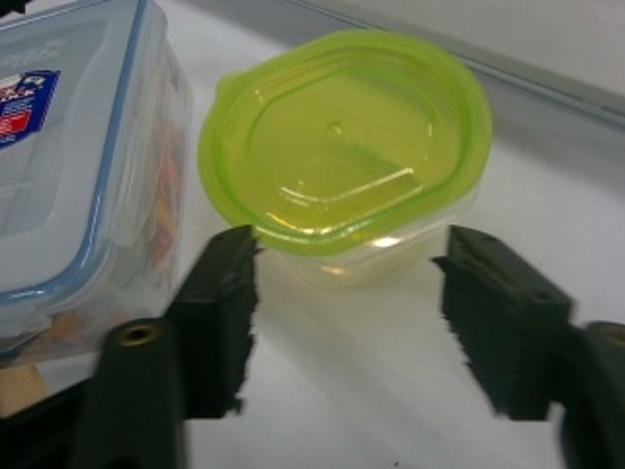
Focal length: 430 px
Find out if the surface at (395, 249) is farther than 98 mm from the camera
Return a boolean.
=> True
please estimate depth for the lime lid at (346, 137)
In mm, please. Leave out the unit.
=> 161
